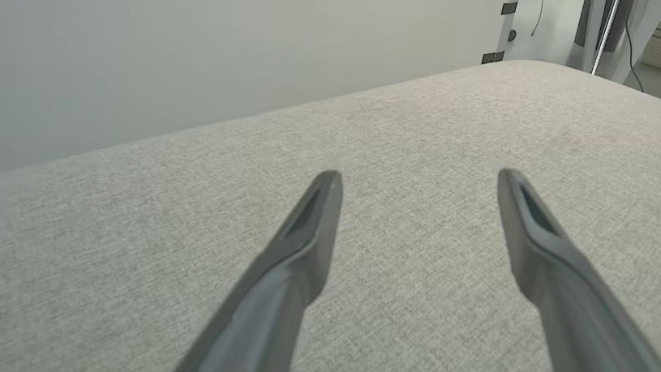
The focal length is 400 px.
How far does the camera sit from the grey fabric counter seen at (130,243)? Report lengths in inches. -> Depth: 7.5 inches.
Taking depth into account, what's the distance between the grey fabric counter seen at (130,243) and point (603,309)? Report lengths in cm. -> roughly 18.6 centimeters
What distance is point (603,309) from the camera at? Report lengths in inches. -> I'd say 2.4 inches.
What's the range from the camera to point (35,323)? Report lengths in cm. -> It's about 15.9 centimeters away.
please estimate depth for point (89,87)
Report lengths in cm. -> Point (89,87) sits about 45.0 centimeters away.
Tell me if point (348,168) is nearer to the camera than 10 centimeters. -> No
